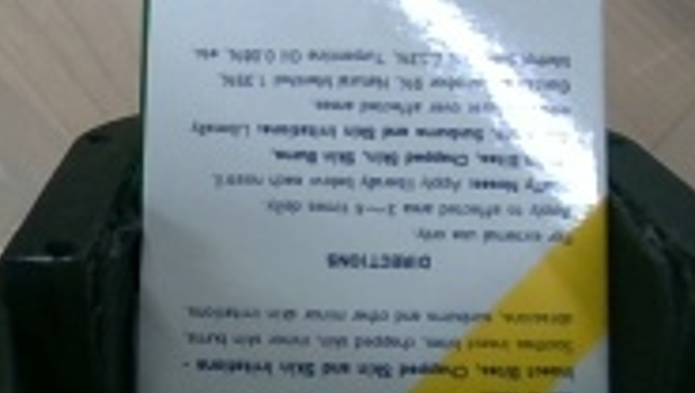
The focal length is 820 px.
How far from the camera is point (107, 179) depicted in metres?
0.08

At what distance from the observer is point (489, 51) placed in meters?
0.08

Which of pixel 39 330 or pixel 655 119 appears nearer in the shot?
pixel 39 330

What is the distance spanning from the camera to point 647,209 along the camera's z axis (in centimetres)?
8.1

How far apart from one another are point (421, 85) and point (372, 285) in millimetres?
21

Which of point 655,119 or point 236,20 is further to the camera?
point 655,119

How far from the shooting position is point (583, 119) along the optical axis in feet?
0.28

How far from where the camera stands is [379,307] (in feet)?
0.27

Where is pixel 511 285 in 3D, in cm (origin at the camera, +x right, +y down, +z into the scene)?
(1.6, 0.9, 8.4)

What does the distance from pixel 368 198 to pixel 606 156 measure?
0.03m

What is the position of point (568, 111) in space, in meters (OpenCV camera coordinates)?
(0.022, -0.009, 0.085)

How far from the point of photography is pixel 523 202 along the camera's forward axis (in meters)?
0.08

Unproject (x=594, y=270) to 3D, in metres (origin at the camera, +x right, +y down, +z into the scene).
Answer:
(0.024, 0.007, 0.085)

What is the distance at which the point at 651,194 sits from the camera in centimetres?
8.5

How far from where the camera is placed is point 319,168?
0.272ft

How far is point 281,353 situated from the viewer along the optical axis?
0.268 ft

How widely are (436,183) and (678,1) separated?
0.14 meters

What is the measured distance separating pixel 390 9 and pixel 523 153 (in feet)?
0.07

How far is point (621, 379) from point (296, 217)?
0.114 ft
